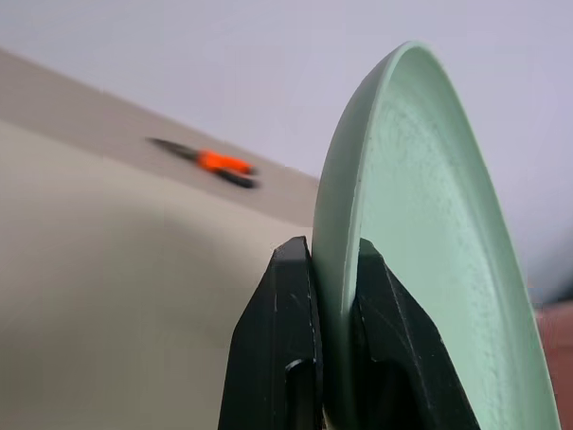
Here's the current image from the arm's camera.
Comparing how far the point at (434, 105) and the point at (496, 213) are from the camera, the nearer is the point at (434, 105).
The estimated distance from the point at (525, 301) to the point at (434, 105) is 15 centimeters.
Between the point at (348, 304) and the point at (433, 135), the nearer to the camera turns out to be the point at (348, 304).
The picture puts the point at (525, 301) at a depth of 24 centimeters.
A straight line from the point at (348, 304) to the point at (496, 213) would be 20 centimeters long.
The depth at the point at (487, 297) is 22 centimeters.
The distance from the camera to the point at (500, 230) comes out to 23 centimeters.
